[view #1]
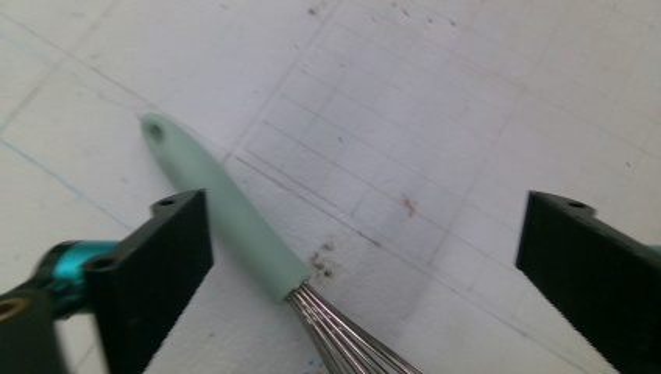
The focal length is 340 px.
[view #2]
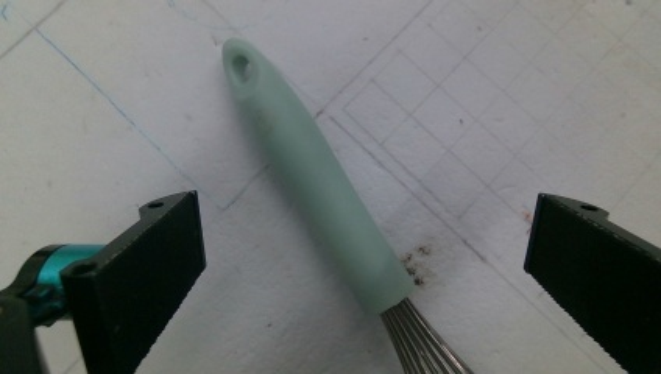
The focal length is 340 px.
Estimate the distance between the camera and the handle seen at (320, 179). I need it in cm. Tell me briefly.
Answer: Roughly 13.2 centimeters from the viewpoint.
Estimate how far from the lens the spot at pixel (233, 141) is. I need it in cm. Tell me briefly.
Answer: Around 14.9 centimeters.
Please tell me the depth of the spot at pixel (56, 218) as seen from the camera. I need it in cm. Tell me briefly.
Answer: Roughly 14.4 centimeters from the viewpoint.
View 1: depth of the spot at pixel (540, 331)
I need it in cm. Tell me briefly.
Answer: About 16.3 centimeters from the camera.
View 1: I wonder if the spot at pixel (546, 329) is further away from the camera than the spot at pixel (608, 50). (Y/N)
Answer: N
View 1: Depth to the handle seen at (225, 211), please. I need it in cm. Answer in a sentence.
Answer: The handle seen at (225, 211) sits about 16.8 centimeters away.
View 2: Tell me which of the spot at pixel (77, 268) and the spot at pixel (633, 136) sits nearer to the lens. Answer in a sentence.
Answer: It looks like the spot at pixel (77, 268) is nearer.
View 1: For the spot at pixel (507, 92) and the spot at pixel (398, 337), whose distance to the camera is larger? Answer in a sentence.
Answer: The farther one is the spot at pixel (507, 92).
